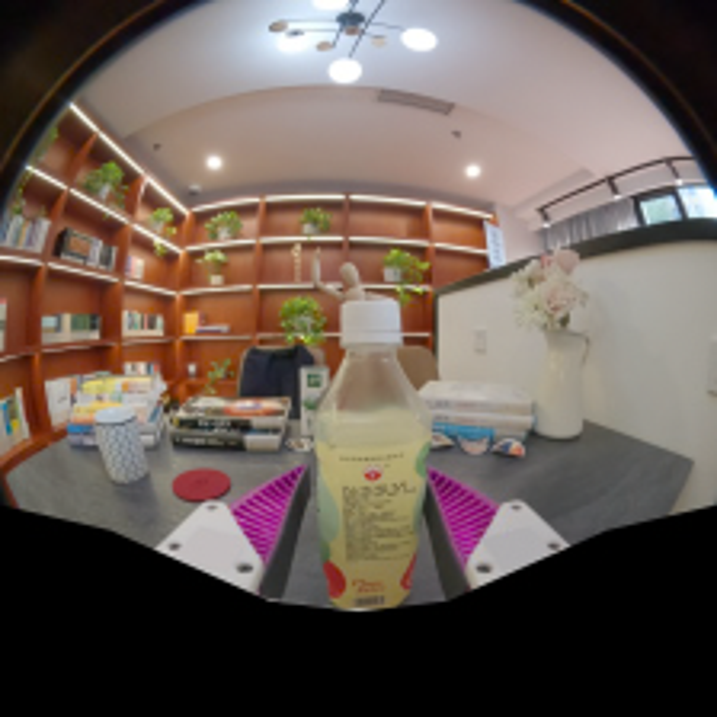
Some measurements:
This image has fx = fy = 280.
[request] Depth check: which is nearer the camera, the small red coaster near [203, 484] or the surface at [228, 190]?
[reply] I'd say the small red coaster near [203, 484].
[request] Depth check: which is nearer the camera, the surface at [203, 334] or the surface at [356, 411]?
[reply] I'd say the surface at [356, 411].
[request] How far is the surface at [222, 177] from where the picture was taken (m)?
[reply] Roughly 1.94 m.
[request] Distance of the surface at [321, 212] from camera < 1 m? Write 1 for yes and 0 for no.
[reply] 0
